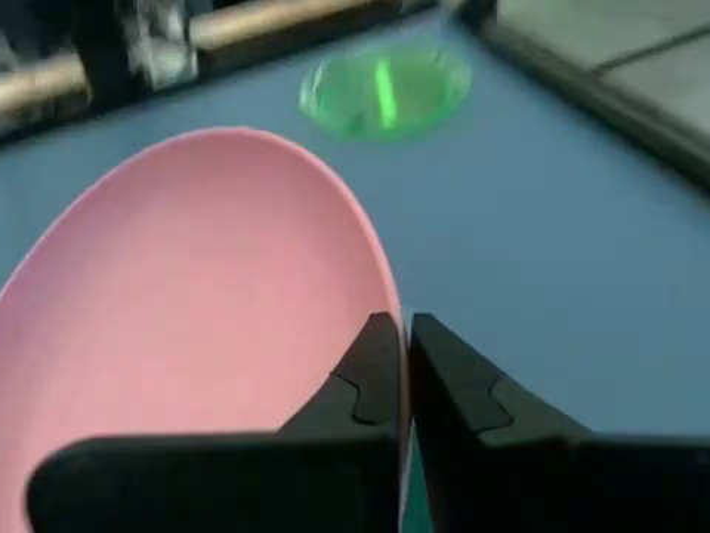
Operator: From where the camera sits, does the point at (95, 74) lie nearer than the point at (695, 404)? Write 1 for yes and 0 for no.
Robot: 0
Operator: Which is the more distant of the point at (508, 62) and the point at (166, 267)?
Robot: point at (508, 62)
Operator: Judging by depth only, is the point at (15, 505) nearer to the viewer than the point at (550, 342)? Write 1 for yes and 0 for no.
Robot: 1
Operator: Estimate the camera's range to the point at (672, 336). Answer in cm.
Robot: 25.7
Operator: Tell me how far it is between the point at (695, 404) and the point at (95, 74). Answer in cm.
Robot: 56.7
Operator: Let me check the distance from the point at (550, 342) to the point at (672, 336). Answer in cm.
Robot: 6.4
